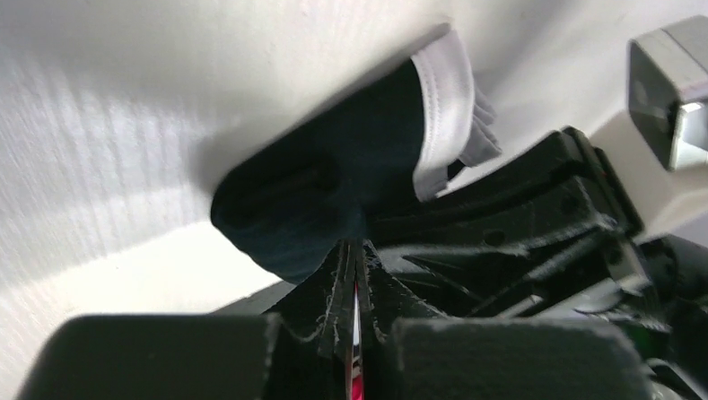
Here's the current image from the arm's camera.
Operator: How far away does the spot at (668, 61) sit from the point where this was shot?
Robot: 13.1 cm
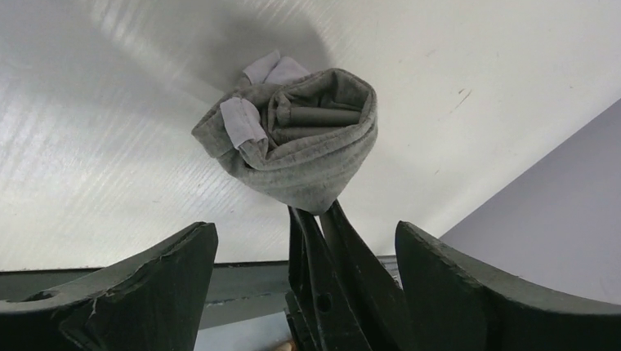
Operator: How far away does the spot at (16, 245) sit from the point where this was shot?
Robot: 17.9 cm
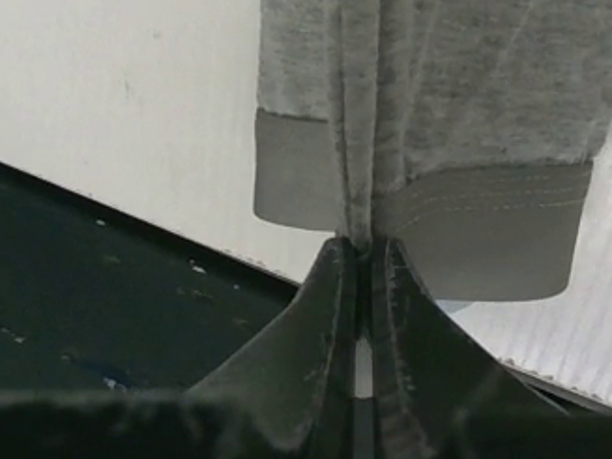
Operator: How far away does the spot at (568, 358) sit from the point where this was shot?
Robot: 23.0 cm
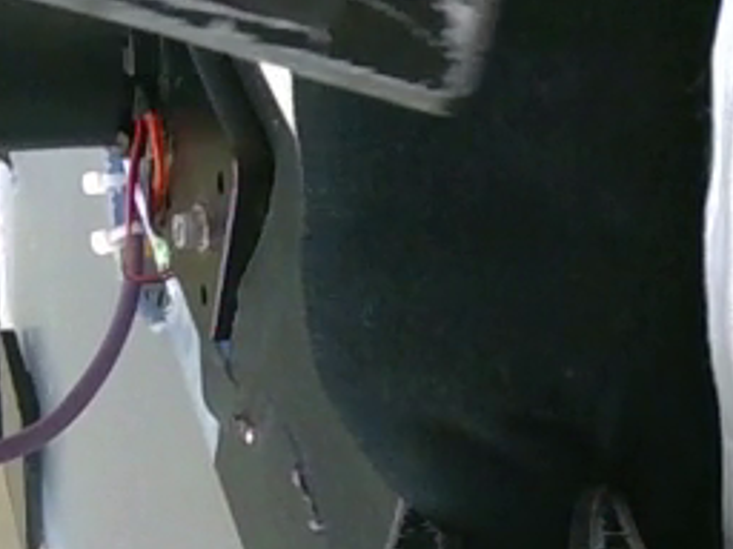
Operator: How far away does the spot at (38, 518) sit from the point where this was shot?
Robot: 78.6 cm
